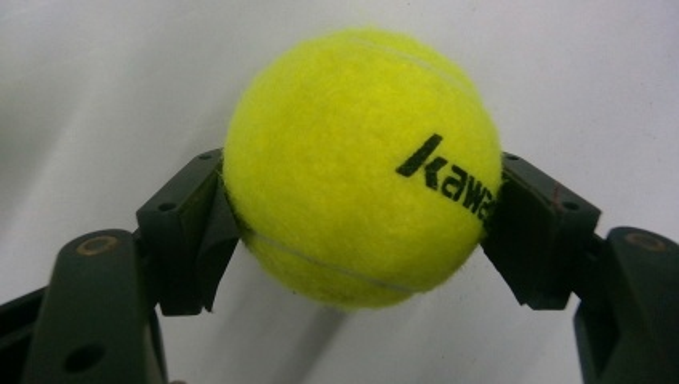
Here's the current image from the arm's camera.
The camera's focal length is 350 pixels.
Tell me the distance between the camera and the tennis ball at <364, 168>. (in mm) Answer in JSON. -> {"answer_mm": 69}
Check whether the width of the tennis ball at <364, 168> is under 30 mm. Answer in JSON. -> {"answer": false}
